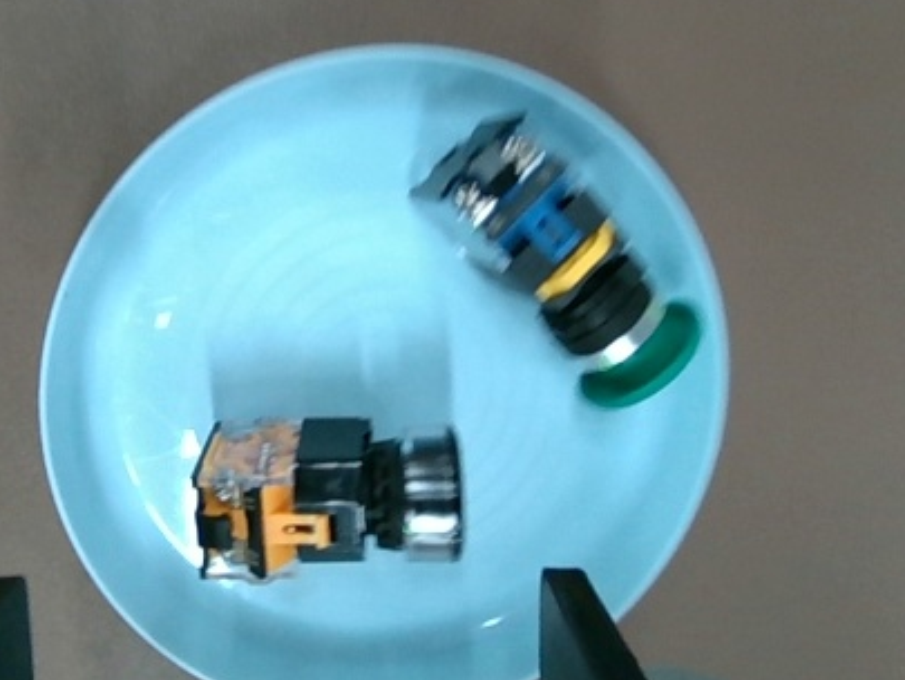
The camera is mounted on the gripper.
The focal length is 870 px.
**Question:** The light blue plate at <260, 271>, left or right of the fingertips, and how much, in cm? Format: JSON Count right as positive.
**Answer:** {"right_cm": -1.3}

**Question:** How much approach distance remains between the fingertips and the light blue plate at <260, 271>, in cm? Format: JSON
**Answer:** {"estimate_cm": 7.8}

